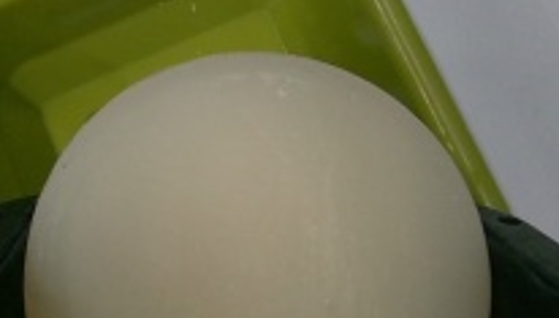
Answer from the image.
Q1. Depth estimate for pixel (x=50, y=243), please. (Unit: centimetres)
A1. 6.9 centimetres or so.

Q2. Report the depth value at the green tray at (x=17, y=96). (Unit: centimetres)
It may not be in the frame, in which case answer 'missing'.
A2. Depth: 12.3 centimetres.

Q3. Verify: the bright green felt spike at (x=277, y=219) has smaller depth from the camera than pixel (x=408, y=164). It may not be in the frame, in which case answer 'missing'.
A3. missing

